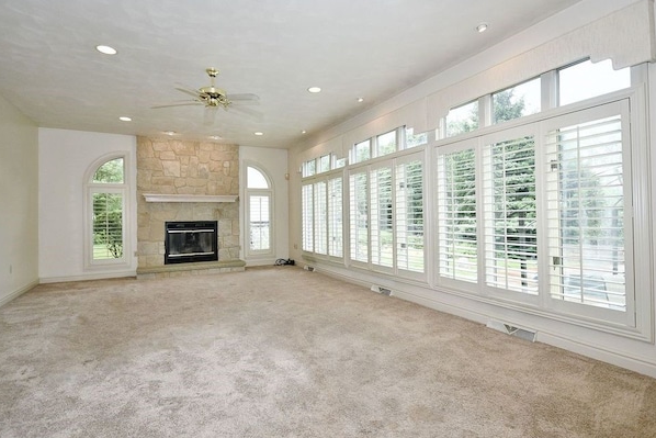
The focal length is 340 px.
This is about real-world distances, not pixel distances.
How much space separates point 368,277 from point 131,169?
17.0 feet

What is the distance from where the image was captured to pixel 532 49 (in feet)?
9.95

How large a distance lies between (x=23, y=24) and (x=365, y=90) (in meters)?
3.52

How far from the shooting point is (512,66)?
10.5 feet

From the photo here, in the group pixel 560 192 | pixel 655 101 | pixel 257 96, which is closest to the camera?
pixel 655 101

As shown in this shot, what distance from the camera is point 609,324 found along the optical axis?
2542mm

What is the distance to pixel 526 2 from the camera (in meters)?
2.70

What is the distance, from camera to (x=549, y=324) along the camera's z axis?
117 inches

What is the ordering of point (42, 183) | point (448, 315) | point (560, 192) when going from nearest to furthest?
point (560, 192) < point (448, 315) < point (42, 183)

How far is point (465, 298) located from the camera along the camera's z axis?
3713 millimetres

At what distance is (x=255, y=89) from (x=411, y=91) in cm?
203

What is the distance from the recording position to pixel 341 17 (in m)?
2.86

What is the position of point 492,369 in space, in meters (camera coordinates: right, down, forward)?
(1.20, 1.09, 2.49)

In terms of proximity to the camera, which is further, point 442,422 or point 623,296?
point 623,296

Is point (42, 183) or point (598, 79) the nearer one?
point (598, 79)

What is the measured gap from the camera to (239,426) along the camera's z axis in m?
1.86

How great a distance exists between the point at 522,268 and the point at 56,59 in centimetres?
510

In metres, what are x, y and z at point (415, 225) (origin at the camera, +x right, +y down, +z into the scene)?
(1.10, 0.08, 4.31)

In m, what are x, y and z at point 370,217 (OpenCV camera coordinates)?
(0.64, -0.02, 5.15)

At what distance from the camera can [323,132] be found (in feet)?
21.8

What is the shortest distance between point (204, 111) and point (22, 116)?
2.87 meters

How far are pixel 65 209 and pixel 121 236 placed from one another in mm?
1039

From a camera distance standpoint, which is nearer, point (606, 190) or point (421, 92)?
point (606, 190)
